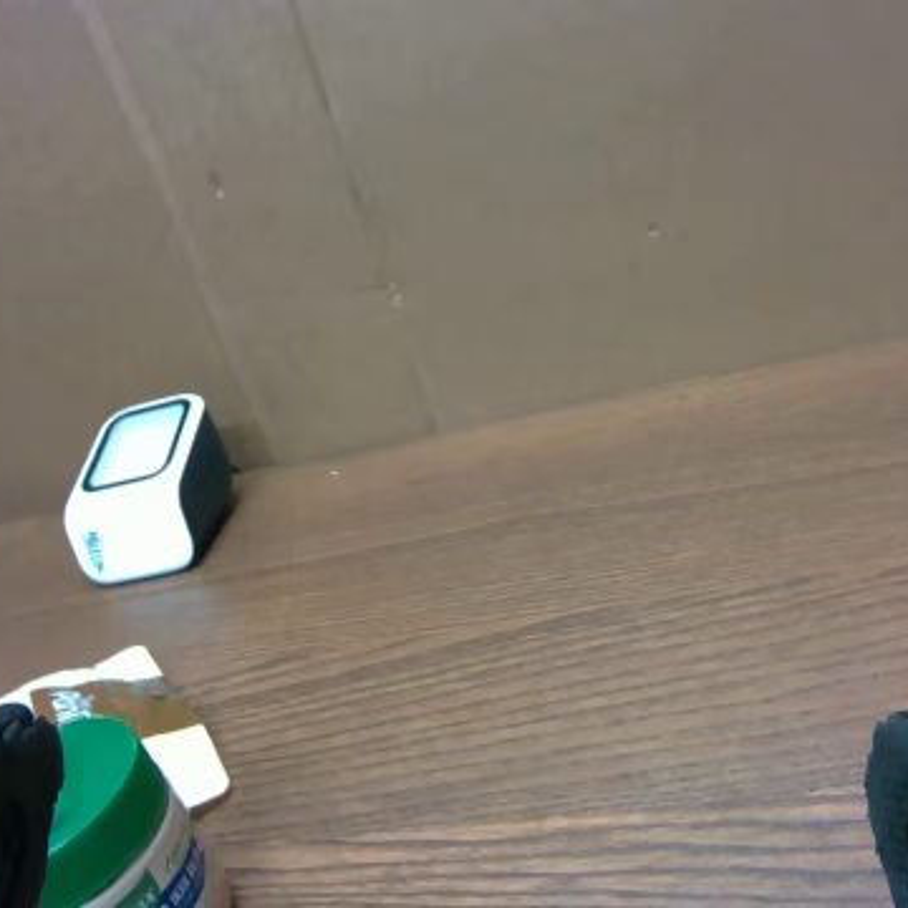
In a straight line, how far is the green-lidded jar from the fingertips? 0.214 metres
